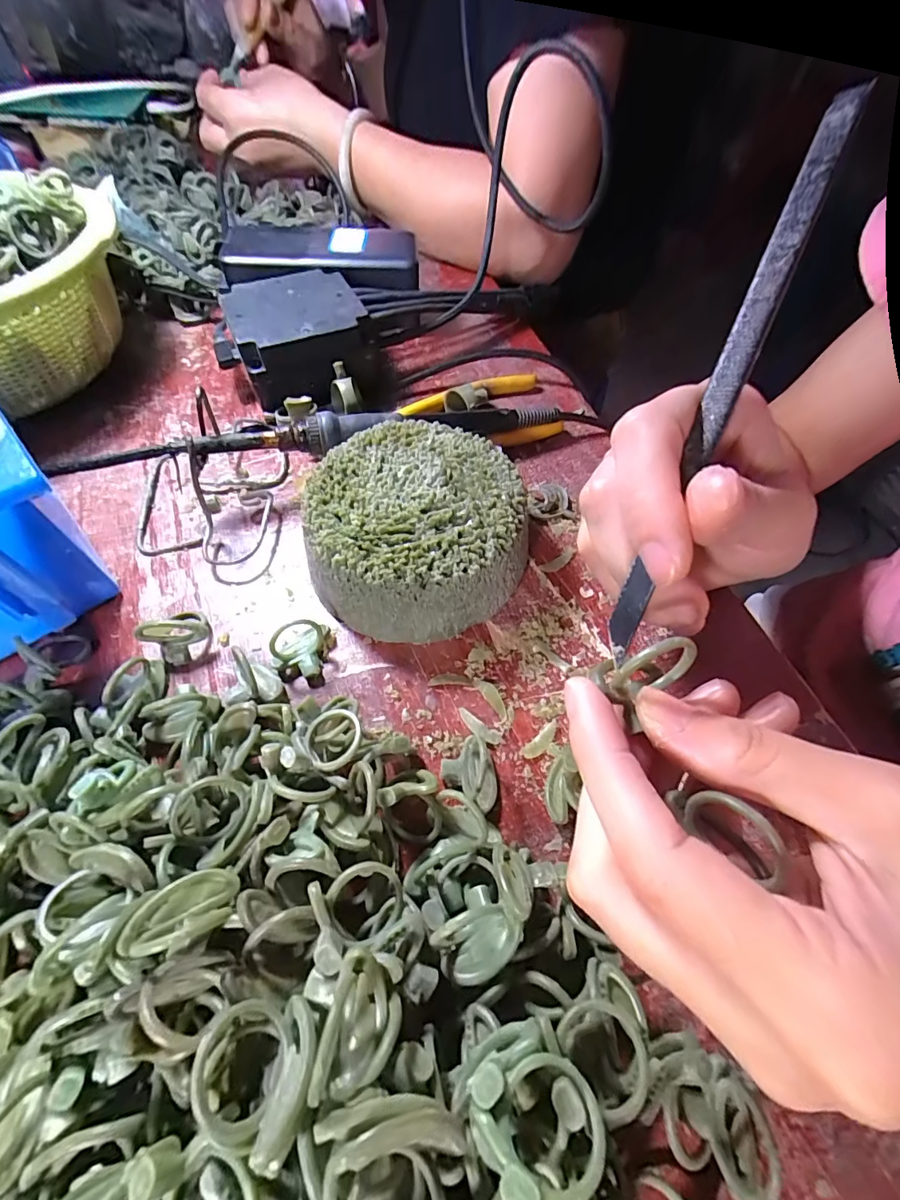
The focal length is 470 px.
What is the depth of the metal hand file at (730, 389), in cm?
12.9
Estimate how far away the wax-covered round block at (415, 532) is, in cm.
22.7
